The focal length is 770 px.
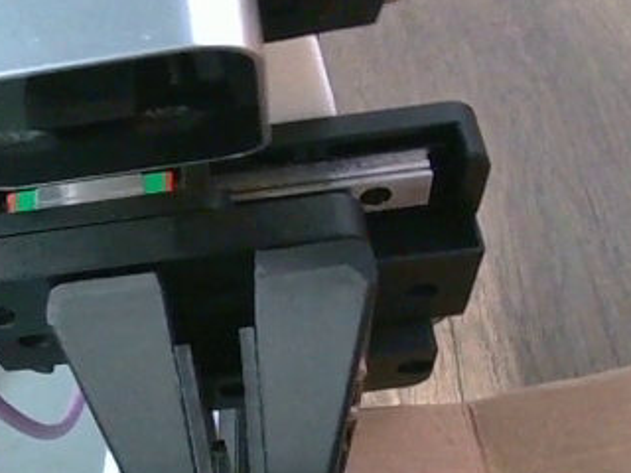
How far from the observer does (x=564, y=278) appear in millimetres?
286

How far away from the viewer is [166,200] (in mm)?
130

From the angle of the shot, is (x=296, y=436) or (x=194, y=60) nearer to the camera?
(x=194, y=60)

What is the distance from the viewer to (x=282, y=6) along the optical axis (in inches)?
3.59

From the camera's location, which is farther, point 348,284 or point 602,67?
point 602,67

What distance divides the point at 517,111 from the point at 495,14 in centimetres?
8.5

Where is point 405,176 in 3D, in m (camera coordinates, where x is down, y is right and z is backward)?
(-0.010, 0.015, -0.139)

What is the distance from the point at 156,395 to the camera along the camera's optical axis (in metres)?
0.117

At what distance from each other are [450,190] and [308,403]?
2.00 inches

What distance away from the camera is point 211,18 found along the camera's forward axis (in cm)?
7.3

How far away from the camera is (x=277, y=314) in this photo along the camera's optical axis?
12.0 cm

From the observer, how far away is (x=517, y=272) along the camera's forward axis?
0.300 meters

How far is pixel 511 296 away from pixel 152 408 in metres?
0.203

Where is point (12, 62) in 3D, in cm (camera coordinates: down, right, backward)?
(-1.6, -2.8, -7.1)

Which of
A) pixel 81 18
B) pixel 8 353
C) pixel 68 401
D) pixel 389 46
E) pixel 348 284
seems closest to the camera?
pixel 81 18

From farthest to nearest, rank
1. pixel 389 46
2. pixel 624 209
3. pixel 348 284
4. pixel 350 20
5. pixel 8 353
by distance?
pixel 389 46 > pixel 624 209 > pixel 8 353 > pixel 348 284 > pixel 350 20

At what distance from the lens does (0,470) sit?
40.7cm

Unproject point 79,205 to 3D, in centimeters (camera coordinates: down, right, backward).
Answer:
(-0.5, -4.0, -13.0)

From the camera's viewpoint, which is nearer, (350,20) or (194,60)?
(194,60)

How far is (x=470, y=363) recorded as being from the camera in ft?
0.931
